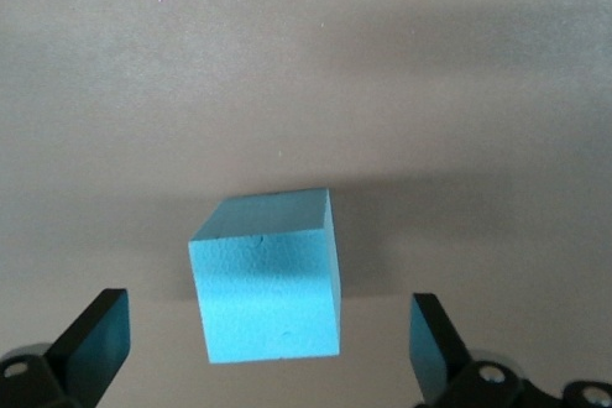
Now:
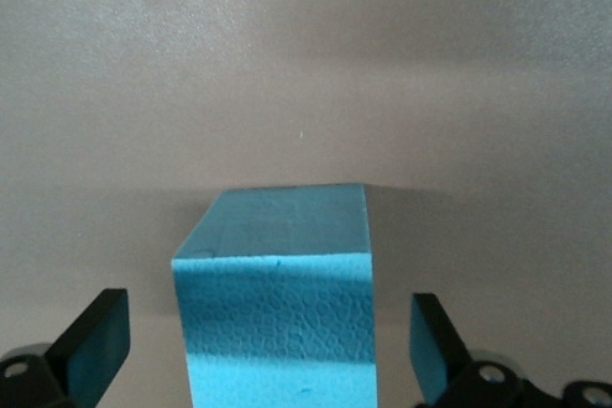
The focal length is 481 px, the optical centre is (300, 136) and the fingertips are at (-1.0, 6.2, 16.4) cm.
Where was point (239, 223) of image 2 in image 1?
[235, 217]
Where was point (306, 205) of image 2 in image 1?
[284, 204]
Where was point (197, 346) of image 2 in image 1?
[208, 304]
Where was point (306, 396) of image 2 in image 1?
[286, 337]
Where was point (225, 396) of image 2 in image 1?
[230, 340]
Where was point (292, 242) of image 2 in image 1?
[272, 226]
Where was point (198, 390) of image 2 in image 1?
[210, 337]
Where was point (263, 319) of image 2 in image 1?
[254, 281]
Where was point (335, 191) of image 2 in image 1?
[307, 193]
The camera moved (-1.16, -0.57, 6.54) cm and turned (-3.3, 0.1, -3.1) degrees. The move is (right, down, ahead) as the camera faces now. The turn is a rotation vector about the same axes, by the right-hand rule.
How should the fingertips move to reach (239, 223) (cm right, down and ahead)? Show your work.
In image 1: (235, 217)
Lens distortion: small
With the camera's turn undone = (235, 217) rotated by (3.3, -0.1, 3.1) degrees = (231, 185)
Disparity in y = 185 - 223 = -38 px
Pixels from centre = 185 - 136 = 49 px
Depth = (focal length * move down - pixels from centre * move ahead) / disparity = (481 * (-0.57) - 49 * 6.54) / (-38) = (-274.17 - 320.46) / (-38) = -594.63 / (-38) = 15.6 cm
Right of the camera = (x - centre x) * depth / focal length = (239 - 300) * 15.6 / 481 = -2.0 cm
Down from the camera = (y - centre y) * depth / focal length = (223 - 136) * 15.6 / 481 = 2.8 cm
Offset = (right, down, depth) - fingertips = (-2.0, 2.8, 15.6) - (-1.0, 6.2, 16.4) = (-1.0, -3.4, -0.8) cm
Would closing now pinch that exact spot? no
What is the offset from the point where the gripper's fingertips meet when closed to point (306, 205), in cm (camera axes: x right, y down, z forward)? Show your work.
In image 1: (284, 204)
Lens distortion: small
With the camera's turn undone = (284, 204) rotated by (3.3, -0.1, 3.1) degrees = (280, 175)
Disparity in y = 175 - 205 = -30 px
Pixels from centre = 175 - 136 = 39 px
Depth = (focal length * move down - pixels from centre * move ahead) / disparity = (481 * (-0.57) - 39 * 6.54) / (-30) = (-274.17 - 255.06) / (-30) = -529.23 / (-30) = 17.6 cm
Right of the camera = (x - centre x) * depth / focal length = (306 - 300) * 17.6 / 481 = 0.2 cm
Down from the camera = (y - centre y) * depth / focal length = (205 - 136) * 17.6 / 481 = 2.5 cm
Offset = (right, down, depth) - fingertips = (0.2, 2.5, 17.6) - (-1.0, 6.2, 16.4) = (1.2, -3.7, 1.2) cm
Would closing now pinch that exact spot? no
